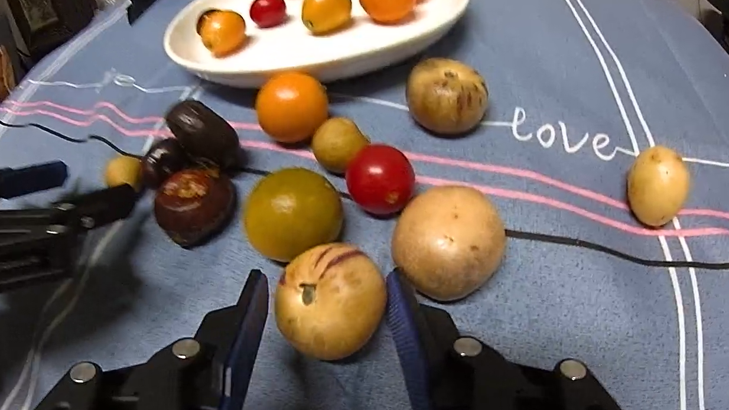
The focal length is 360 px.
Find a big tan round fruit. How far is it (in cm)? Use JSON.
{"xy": [331, 293], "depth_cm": 10.8}
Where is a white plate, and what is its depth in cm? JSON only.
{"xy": [295, 51], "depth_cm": 26.0}
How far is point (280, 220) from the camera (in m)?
0.137
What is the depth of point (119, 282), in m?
0.160
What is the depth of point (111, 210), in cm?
15.6
